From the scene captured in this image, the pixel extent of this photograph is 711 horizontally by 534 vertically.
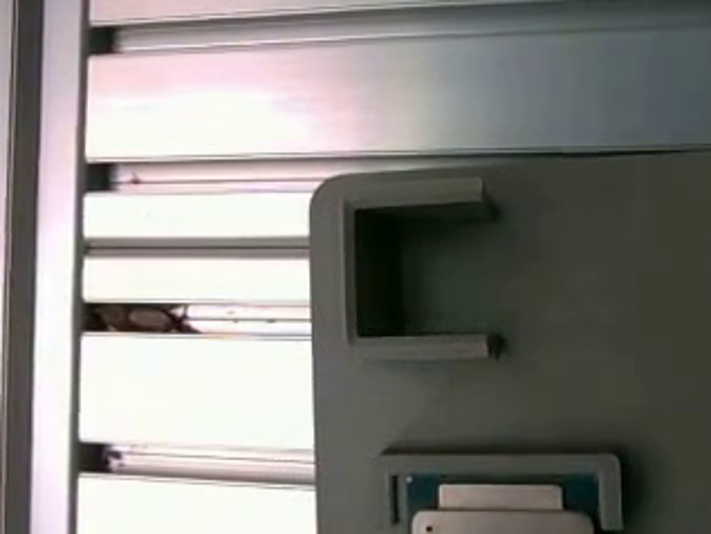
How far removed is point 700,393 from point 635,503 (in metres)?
0.029

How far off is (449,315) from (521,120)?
52mm

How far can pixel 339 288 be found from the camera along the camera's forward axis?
0.221 meters

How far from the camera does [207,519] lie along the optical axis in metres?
0.236

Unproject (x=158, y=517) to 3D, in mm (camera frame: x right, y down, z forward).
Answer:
(-54, 68, 240)

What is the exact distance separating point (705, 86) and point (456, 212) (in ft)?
0.226

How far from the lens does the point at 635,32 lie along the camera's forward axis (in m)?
0.219

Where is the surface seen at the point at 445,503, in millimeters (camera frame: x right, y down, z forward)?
(21, 55, 205)

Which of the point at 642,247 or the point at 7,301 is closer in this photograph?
the point at 642,247

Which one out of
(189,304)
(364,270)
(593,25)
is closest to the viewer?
(364,270)

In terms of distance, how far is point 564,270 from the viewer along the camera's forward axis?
21.4 centimetres

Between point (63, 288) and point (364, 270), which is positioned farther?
point (63, 288)

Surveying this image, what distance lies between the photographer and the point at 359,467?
219mm

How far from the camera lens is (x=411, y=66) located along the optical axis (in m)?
0.232

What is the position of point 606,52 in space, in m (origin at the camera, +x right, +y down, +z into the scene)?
(0.062, -0.053, 0.220)

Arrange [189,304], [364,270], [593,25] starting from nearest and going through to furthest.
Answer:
[364,270] < [593,25] < [189,304]

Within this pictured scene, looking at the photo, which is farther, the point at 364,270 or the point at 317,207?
the point at 317,207

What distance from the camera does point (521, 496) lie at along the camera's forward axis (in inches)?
7.98

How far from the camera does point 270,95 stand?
24.1 centimetres

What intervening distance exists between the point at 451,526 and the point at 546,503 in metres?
0.022

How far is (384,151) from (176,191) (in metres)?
0.060

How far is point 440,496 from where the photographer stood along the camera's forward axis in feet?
0.677

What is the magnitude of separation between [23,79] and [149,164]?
44 mm
